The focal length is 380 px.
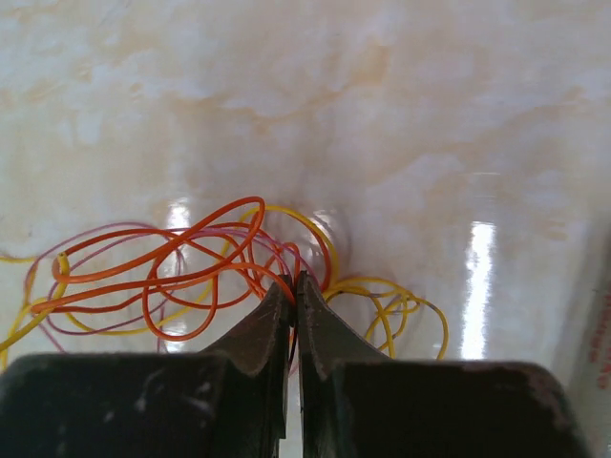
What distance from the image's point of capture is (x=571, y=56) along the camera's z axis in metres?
0.140

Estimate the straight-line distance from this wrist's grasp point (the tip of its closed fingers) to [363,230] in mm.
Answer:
36

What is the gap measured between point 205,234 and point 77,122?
86mm

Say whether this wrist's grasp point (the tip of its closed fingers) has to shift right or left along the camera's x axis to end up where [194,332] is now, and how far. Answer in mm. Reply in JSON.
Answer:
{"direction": "left", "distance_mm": 48}

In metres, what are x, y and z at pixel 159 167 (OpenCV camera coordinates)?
(-0.067, -0.030, 0.173)

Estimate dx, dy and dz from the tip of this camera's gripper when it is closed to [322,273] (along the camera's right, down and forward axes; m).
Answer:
(0.011, -0.003, 0.012)

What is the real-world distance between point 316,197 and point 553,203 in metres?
0.093

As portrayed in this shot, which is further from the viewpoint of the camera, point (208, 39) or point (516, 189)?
point (208, 39)

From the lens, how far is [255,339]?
8.5cm

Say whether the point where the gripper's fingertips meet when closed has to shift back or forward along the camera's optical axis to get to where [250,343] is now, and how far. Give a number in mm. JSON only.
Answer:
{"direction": "back", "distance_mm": 66}

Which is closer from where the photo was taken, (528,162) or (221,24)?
(528,162)

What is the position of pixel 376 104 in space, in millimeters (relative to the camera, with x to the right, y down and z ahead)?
(29, -53, 154)

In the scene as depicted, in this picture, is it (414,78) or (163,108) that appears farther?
(163,108)

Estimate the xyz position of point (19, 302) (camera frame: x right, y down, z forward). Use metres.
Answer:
(-0.147, 0.036, 0.190)

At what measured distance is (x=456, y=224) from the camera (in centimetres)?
15.0

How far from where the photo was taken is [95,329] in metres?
0.181

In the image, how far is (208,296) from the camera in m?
0.170

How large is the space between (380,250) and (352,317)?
0.031 m

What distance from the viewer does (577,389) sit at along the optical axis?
0.144m

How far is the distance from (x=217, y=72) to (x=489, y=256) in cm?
14.0

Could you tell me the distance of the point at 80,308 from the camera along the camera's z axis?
18.3 cm

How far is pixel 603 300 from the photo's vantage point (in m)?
0.140

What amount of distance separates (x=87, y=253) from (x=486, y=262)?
0.182 m

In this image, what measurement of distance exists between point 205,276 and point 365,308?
0.238 ft

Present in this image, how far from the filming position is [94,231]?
180 millimetres
